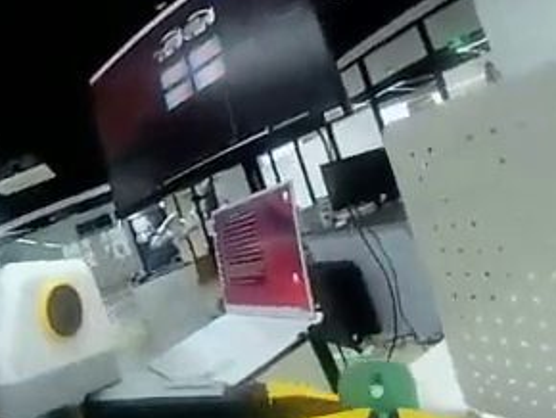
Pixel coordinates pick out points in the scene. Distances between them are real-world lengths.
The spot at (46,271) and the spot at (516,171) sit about 323 mm from each other.
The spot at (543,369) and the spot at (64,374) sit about 389 mm from each other.
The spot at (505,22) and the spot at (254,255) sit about 2561 mm from each other.
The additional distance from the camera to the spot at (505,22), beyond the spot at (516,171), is 1999 mm.
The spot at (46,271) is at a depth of 154 mm.
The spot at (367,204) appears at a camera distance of 2998 mm.
